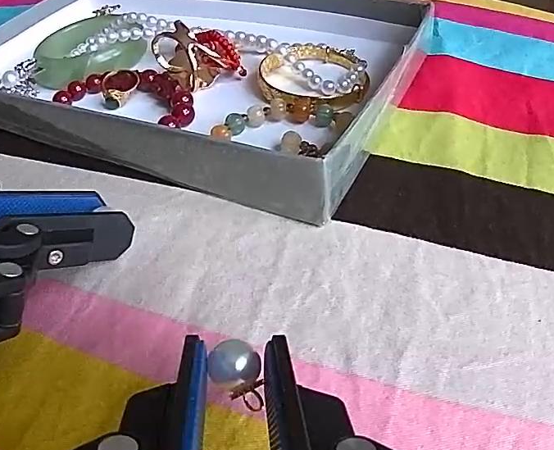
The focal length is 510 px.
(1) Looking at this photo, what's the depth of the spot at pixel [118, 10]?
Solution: 37 centimeters
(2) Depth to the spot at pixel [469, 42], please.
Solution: 30 centimeters
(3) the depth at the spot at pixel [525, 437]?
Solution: 13 centimeters
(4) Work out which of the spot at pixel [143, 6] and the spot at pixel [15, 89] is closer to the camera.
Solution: The spot at pixel [15, 89]
